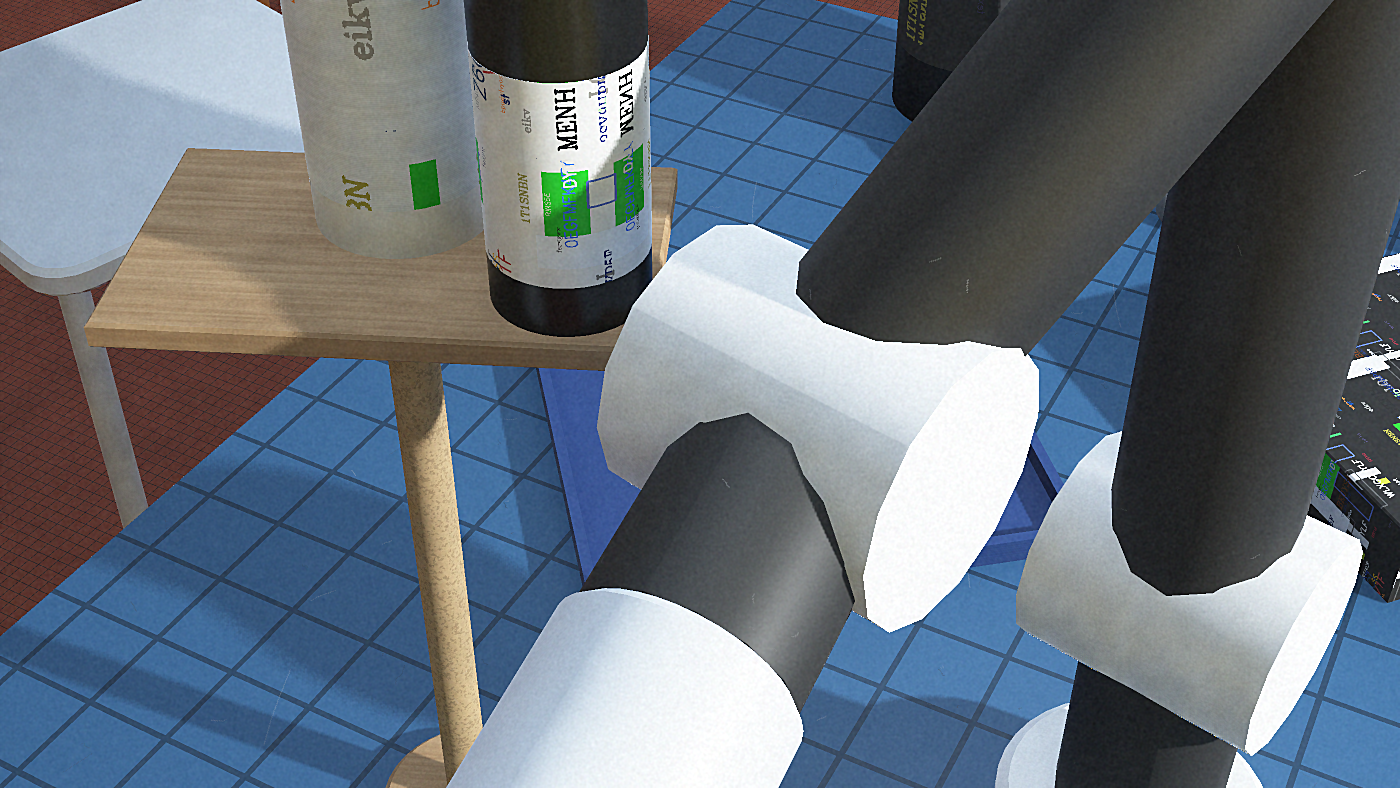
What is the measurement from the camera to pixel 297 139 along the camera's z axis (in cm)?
168.9

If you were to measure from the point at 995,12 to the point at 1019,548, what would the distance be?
1.144 ft

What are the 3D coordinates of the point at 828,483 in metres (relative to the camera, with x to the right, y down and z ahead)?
(0.027, 0.019, 0.366)

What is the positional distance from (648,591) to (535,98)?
0.119 m

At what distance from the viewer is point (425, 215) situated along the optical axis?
1.506 ft

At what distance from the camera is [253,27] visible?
186.9 cm

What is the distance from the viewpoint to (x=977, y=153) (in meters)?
0.367

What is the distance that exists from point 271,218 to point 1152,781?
12.38 inches

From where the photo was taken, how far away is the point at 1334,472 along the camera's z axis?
71.8 centimetres

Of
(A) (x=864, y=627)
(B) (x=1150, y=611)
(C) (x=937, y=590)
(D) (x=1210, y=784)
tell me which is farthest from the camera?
(A) (x=864, y=627)

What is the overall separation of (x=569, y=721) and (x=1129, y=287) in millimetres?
603

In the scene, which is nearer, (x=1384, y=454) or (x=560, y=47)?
(x=560, y=47)

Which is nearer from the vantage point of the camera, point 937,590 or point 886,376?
point 886,376

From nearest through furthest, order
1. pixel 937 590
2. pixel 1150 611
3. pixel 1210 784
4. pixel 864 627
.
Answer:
pixel 937 590, pixel 1150 611, pixel 1210 784, pixel 864 627

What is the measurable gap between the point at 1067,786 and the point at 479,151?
11.73 inches

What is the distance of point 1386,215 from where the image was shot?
1.361ft

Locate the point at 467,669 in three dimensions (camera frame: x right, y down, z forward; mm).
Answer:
(-76, 91, 574)

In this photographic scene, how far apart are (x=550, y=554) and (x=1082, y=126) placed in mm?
411

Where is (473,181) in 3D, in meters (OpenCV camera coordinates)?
(-0.060, -0.057, 0.464)

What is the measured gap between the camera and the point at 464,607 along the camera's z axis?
0.558 m

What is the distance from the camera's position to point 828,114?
100.7 centimetres

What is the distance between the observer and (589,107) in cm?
40.0
